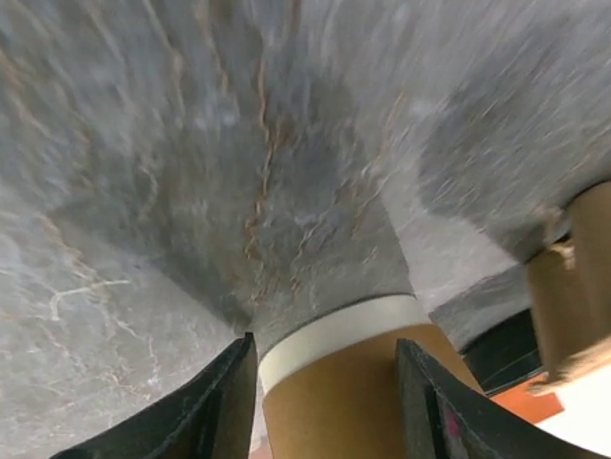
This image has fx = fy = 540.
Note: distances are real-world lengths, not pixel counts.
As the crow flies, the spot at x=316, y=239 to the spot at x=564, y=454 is 6.9 cm.
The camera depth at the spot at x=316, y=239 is 12.1 cm.
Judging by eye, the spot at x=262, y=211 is 10.3 cm from the camera.
